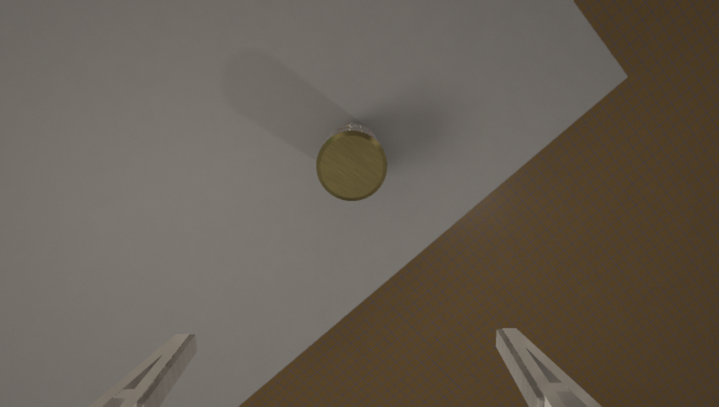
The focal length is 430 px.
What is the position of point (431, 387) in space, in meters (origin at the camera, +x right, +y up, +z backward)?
(0.252, -0.646, -1.501)

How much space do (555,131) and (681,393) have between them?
157.1cm

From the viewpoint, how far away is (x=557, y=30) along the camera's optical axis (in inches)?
18.92

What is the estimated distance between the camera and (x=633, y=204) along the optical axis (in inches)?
53.17

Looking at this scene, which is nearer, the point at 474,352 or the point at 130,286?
the point at 130,286

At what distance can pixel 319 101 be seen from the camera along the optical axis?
0.495 m

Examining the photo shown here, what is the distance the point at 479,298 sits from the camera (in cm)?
142.0

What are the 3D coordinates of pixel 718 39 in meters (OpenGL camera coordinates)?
(1.039, 0.475, -1.233)

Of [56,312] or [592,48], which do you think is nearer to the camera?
[592,48]

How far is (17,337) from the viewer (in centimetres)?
56.1

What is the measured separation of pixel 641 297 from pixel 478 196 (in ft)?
4.097

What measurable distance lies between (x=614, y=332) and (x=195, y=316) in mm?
1444

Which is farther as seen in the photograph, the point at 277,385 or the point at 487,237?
the point at 277,385

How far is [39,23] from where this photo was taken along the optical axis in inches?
18.47

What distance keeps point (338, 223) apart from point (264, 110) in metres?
0.161

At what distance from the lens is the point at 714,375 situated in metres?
1.509
